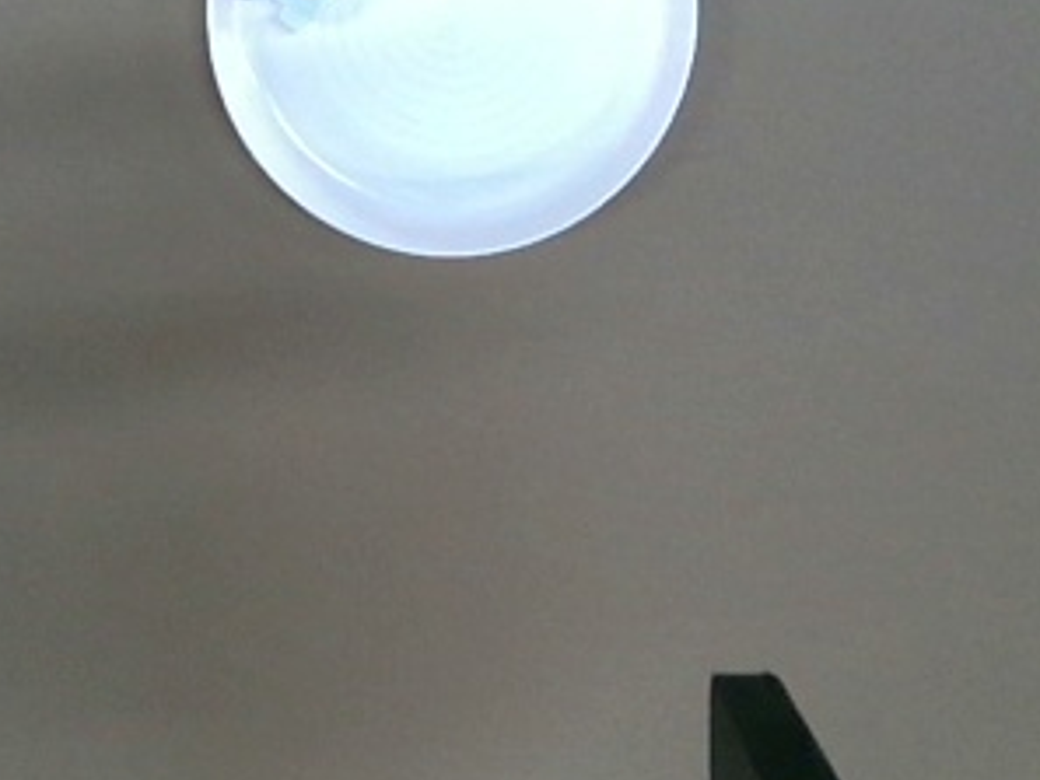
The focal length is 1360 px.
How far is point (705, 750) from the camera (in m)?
0.592
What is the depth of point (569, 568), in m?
0.574
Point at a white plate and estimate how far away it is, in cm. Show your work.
Location: (488, 82)
Edges: (208, 8), (695, 8)
Span in the image = 695 − 208 = 487 px
Actual span ≈ 18.4 cm
Depth = focal length × actual span ÷ span in the image = 1360 × 18.4 ÷ 487 = 51.4 cm
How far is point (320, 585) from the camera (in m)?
0.580
